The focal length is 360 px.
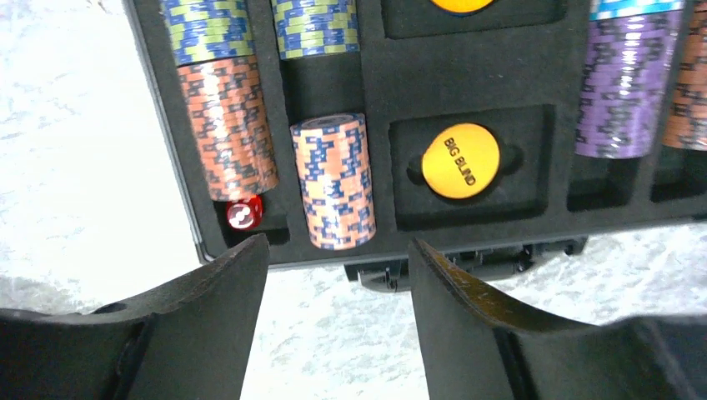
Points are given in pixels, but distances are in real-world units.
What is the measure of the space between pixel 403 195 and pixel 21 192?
0.876 ft

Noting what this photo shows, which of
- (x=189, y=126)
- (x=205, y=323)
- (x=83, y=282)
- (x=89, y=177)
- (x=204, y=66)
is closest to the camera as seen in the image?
(x=205, y=323)

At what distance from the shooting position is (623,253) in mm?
293

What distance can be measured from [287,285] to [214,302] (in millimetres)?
204

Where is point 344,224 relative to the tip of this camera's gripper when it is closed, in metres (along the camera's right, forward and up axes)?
(0.002, 0.046, 0.005)

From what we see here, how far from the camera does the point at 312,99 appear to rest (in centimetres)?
20.7

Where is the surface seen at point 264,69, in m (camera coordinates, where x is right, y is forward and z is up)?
(-0.044, 0.179, 0.066)

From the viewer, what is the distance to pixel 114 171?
0.249m

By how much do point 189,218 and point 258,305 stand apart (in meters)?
0.099

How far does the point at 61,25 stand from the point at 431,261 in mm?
257

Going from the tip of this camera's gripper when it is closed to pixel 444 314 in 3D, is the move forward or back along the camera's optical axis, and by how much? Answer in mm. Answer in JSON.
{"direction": "back", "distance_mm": 57}

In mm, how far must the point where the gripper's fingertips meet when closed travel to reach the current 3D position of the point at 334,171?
47

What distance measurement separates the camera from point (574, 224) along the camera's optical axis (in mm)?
219

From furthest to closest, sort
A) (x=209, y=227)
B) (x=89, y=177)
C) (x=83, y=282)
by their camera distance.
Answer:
(x=83, y=282)
(x=89, y=177)
(x=209, y=227)

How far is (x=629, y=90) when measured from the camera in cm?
17.5

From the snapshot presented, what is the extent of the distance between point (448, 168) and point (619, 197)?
10.9cm

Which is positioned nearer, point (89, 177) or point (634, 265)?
point (89, 177)

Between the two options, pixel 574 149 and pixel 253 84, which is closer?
pixel 253 84

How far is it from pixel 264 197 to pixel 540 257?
18.4cm

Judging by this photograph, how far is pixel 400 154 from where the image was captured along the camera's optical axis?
0.688 feet

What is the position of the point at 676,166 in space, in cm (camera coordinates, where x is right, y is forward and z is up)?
(21.2, 23.3, 2.4)

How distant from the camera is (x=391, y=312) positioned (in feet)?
1.001

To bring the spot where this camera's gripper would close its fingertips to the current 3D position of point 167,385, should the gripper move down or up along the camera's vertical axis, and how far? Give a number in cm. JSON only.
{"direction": "down", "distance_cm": 1.8}

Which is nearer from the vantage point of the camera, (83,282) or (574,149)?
(574,149)

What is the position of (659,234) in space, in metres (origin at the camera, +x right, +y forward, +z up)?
(0.248, 0.287, -0.026)

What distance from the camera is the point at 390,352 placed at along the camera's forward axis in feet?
1.057

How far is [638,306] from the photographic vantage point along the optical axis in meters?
0.314
